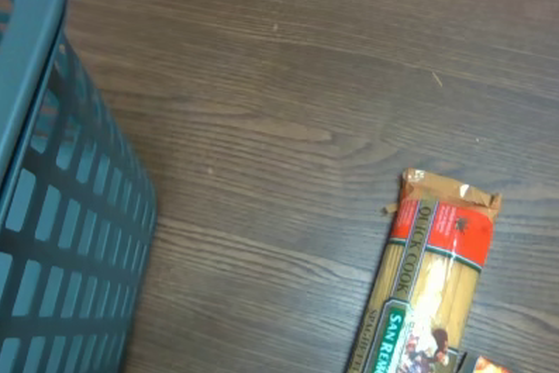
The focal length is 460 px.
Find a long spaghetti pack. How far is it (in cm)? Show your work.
Location: (406, 358)
Endpoints: (358, 335), (456, 365)
Size in pixels = sqrt((456 - 358)^2 + (365 - 335)^2) = 102 px
Physical size ≈ 8.5 cm
Depth = focal length * physical size / size in pixels = 460 * 8.5 / 102 = 38.3 cm
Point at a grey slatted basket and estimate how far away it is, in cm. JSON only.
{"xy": [7, 200], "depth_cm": 16.2}
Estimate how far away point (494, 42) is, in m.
0.461
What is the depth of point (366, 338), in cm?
38.8
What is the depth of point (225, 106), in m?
0.446
